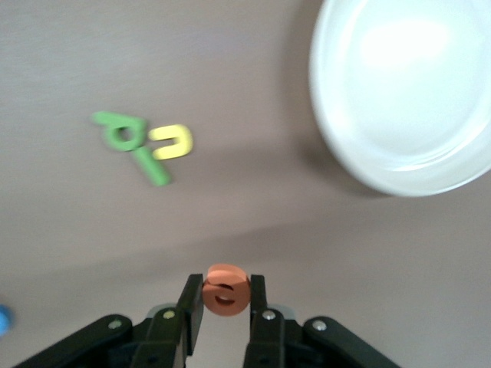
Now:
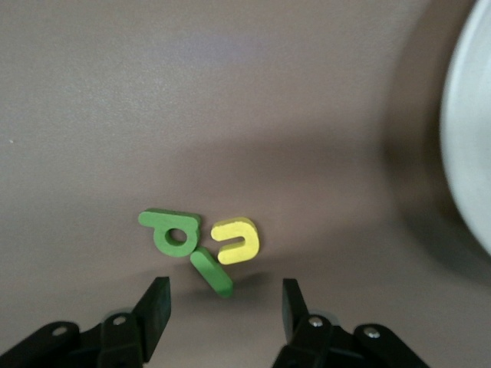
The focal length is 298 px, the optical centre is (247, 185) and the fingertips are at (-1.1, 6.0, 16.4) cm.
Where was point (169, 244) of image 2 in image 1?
[118, 140]
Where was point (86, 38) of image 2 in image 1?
out of view
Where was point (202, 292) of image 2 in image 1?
[140, 183]
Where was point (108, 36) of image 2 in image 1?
out of view
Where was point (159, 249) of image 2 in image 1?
[110, 143]
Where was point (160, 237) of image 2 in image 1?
[111, 133]
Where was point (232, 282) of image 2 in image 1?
[165, 176]
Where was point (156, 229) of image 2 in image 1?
[108, 126]
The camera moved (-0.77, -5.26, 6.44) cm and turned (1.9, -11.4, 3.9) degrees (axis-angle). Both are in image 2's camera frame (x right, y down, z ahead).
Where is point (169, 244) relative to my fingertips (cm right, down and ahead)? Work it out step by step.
Same point in image 1: (118, 140)
Lens distortion: small
Corrected for the turn = (118, 140) rotated by (-1.9, 11.4, -3.9) degrees = (182, 159)
Shift in y = 159 - 244 = -85 px
Pixels from centre = 159 - 185 = -26 px
Depth = (focal length × move down - pixels from centre × move ahead) / shift = (298 × (-5.26) - (-26) × 6.44) / (-85) = (-1567.48 - (-167.44)) / (-85) = -1400.04 / (-85) = 16.5 cm
Right of the camera = (x - centre x) × depth / focal length = (169 - 247) × 16.5 / 298 = -4.3 cm
Down from the camera = (y - centre y) × depth / focal length = (244 - 185) × 16.5 / 298 = 3.3 cm
From the fingertips = (right, down, depth) - fingertips = (-4.3, 3.3, 16.5) - (-1.1, 6.0, 16.4) = (-3.2, -2.7, 0.1) cm
Is that point where the fingertips would close? no
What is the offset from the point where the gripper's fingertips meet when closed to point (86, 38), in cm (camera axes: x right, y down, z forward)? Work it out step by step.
Same point in image 1: out of view, so can't triangulate
Depth ≈ 14.9 cm
Right of the camera ≈ -8.2 cm
Down from the camera ≈ -7.4 cm
From the fingertips = (right, down, depth) - fingertips = (-8.2, -7.4, 14.9) - (-1.1, 6.0, 16.4) = (-7.1, -13.4, -1.5) cm
Is that point where the fingertips would close? no
